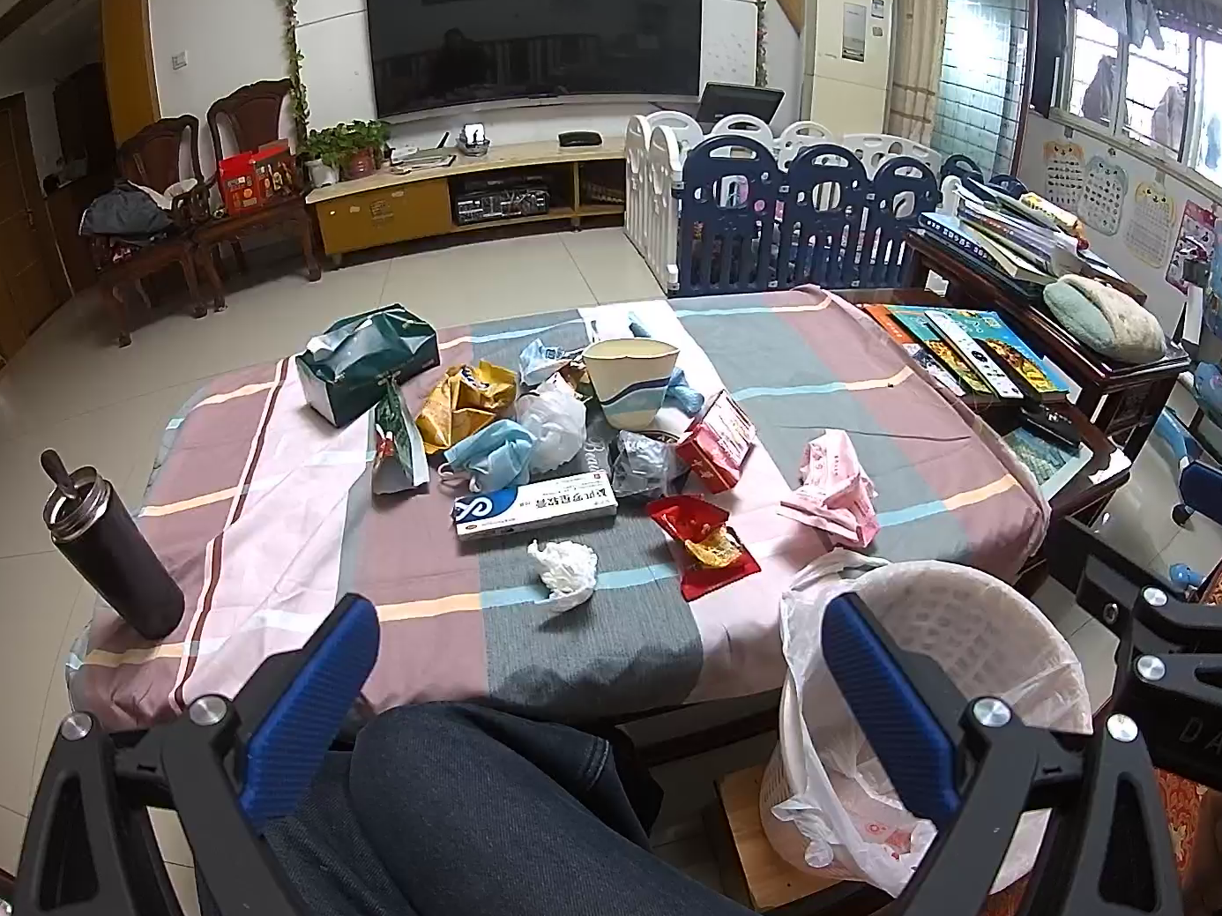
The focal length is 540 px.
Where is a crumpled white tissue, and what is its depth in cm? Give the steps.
Pixel: (564, 565)
Opposite edges: (540, 579), (597, 565)
Size in pixels = √((597 − 540)² + (579 − 565)²) = 59 px
Physical size ≈ 4.5 cm
Depth = focal length × physical size ÷ size in pixels = 540 × 4.5 ÷ 59 = 41.2 cm
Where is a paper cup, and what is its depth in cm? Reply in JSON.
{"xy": [629, 383], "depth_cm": 53.5}
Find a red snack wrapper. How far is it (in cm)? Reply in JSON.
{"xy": [703, 544], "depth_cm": 43.0}
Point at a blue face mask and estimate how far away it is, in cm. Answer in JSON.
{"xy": [488, 450], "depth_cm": 48.2}
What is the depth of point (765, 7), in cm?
221.2
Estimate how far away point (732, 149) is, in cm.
154.6
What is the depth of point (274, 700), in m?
0.076
